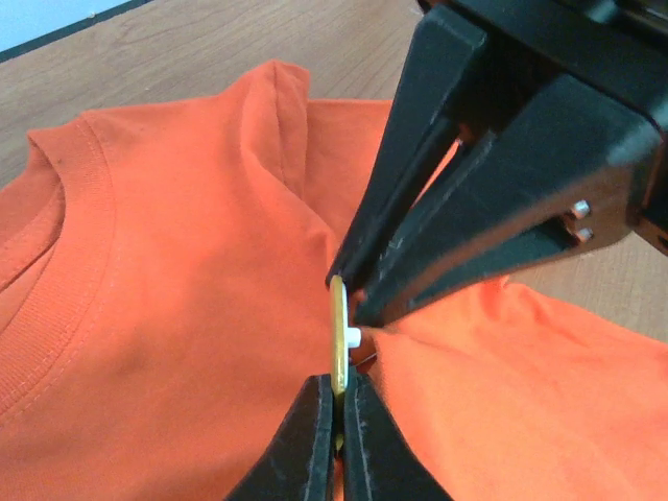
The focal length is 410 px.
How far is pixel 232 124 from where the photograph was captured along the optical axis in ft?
0.634

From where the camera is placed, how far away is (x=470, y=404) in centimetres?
14.1

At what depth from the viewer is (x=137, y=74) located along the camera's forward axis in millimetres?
222

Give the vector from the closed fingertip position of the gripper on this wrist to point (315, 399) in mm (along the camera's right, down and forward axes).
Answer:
(-4, -6, -16)

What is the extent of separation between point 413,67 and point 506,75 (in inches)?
0.86

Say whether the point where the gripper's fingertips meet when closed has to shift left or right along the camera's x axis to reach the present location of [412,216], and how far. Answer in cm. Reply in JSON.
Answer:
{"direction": "right", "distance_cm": 1.9}

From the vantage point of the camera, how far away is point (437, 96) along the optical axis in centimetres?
9.1

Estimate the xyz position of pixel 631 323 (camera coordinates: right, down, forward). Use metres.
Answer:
(0.137, 0.032, 0.184)

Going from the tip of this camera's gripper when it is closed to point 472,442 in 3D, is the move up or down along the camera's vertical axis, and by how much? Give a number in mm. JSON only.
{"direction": "down", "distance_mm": 29}

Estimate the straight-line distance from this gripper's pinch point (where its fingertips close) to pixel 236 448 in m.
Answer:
0.050

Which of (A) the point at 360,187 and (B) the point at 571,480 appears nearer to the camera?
(B) the point at 571,480

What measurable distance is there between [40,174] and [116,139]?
1.32 inches

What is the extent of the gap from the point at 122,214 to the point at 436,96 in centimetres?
12.8

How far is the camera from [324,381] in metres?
0.087

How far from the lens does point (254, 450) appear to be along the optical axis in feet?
0.414

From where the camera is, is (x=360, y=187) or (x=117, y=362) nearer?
(x=117, y=362)

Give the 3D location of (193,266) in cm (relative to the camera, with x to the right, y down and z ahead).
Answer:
(-5.3, 0.6, 15.7)

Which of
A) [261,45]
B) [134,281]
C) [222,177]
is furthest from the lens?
[261,45]

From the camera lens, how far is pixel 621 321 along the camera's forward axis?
18.3cm

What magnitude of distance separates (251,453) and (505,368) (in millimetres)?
100

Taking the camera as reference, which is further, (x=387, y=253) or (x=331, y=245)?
(x=331, y=245)

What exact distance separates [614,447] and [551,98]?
141 mm

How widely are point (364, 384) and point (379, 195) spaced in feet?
0.151

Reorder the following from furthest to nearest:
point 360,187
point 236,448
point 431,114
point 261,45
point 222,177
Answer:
point 261,45 > point 360,187 > point 222,177 > point 236,448 > point 431,114

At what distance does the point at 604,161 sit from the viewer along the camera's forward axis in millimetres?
68

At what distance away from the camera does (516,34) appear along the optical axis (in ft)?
0.259

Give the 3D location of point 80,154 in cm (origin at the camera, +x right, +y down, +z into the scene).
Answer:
(-10.6, -4.1, 17.2)
